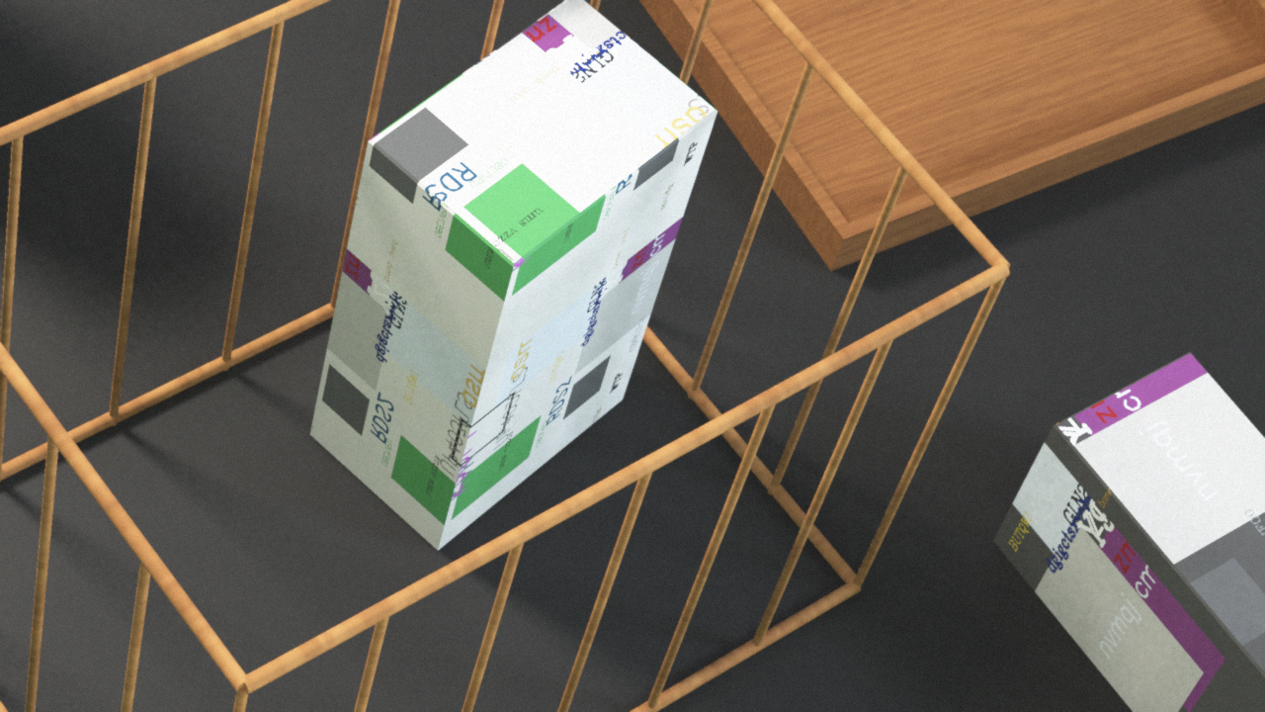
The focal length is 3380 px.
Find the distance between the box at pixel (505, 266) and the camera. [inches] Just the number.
39.7
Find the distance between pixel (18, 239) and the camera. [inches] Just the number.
46.4
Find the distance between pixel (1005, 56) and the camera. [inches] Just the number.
51.5
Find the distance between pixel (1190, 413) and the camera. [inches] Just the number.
44.7
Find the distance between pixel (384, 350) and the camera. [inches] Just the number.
42.8
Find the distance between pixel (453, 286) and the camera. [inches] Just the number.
40.8
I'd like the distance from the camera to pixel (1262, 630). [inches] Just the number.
42.9
